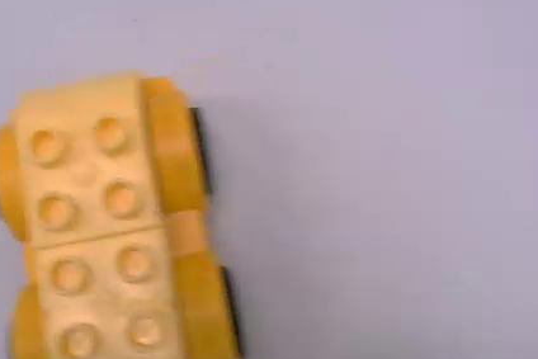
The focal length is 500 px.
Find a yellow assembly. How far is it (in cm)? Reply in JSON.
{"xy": [123, 336], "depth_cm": 11.5}
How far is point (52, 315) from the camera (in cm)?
11.6
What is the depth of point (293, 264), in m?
0.154
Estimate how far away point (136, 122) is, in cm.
12.2
